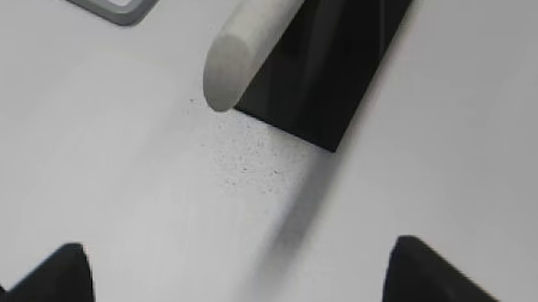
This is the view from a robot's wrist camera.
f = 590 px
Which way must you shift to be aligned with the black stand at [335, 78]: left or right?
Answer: right
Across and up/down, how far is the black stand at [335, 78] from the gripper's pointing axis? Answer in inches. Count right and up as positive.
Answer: (2.6, -1.4)
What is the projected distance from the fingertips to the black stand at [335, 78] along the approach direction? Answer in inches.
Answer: 10.6
